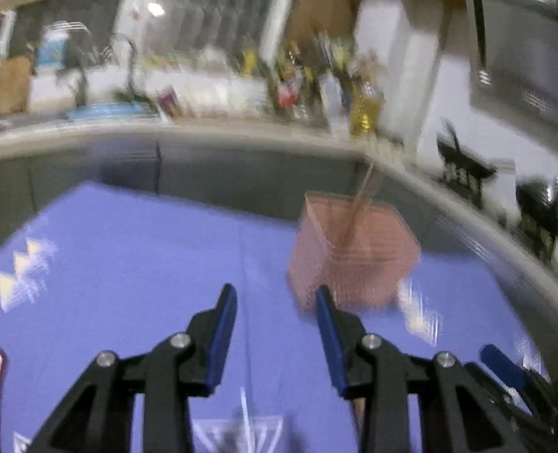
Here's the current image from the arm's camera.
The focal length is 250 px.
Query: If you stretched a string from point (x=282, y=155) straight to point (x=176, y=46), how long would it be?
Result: 87.5 cm
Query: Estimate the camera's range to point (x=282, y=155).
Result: 78.3 cm
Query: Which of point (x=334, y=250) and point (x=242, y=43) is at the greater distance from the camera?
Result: Point (x=242, y=43)
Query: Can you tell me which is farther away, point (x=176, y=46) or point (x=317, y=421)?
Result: Point (x=176, y=46)
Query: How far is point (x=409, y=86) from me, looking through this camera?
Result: 110.4 cm
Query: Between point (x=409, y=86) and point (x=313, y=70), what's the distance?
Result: 54.3 cm
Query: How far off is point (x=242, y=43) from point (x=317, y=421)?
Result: 155.6 cm
